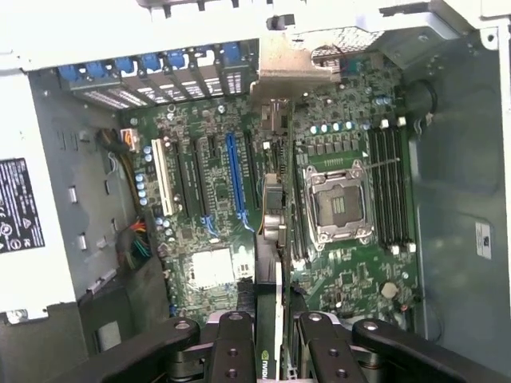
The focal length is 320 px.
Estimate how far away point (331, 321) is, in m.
0.10
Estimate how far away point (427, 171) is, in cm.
34.2
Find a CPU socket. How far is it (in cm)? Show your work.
Location: (338, 199)
Opposite edges: (334, 171), (342, 240)
Apparent size = √((342 - 334)² + (240 - 171)²) = 69 px
True size ≈ 8.3 cm
Depth = focal length · true size / apparent size = 320 · 8.3 / 69 = 38.5 cm
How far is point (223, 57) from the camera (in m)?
0.24
